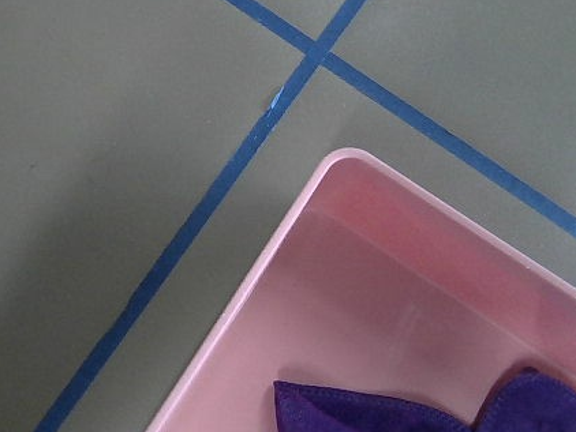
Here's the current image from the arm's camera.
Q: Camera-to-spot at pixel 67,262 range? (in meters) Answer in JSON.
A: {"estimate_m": 0.346}
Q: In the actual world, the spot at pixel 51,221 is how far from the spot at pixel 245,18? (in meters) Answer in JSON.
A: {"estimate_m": 0.165}
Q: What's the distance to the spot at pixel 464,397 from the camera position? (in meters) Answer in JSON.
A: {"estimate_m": 0.364}
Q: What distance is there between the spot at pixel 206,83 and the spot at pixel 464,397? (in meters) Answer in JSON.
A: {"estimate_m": 0.230}
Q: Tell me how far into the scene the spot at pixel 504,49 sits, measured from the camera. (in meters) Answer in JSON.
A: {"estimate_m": 0.393}
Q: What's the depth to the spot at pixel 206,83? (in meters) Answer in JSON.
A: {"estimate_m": 0.367}
